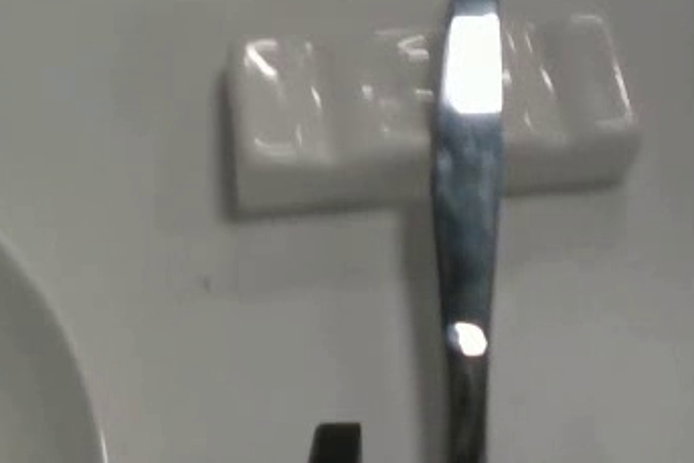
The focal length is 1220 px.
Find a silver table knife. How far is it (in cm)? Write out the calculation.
Position in the image: (470, 100)
Opposite edges: (438, 257), (494, 257)
Size in the image = 494 − 438 = 56 px
Actual size ≈ 1.5 cm
Distance from the camera = focal length × actual size ÷ size in the image = 1220 × 1.5 ÷ 56 = 32.7 cm
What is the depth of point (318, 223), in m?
0.325
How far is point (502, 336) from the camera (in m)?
0.320
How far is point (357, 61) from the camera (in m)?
0.321
